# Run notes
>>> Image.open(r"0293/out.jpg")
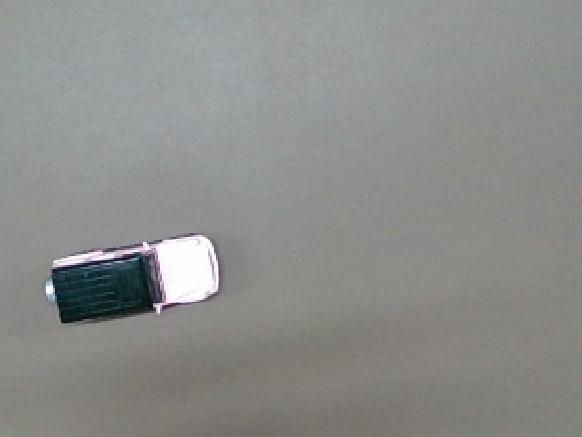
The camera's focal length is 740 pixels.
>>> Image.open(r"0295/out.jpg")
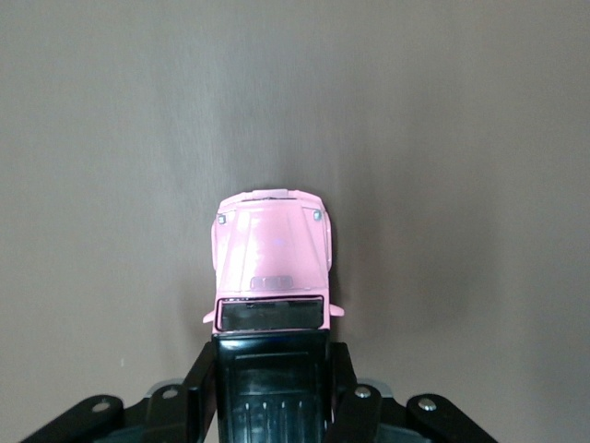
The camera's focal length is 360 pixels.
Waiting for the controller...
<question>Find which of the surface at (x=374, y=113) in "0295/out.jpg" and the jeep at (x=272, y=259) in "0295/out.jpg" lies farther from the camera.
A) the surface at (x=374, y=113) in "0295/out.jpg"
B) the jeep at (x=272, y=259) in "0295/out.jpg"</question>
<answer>A) the surface at (x=374, y=113) in "0295/out.jpg"</answer>
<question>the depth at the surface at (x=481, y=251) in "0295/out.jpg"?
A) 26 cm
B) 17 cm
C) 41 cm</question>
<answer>B) 17 cm</answer>
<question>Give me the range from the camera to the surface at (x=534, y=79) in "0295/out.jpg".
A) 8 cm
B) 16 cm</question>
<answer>B) 16 cm</answer>
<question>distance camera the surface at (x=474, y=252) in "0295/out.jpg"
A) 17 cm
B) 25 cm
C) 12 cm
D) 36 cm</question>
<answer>A) 17 cm</answer>
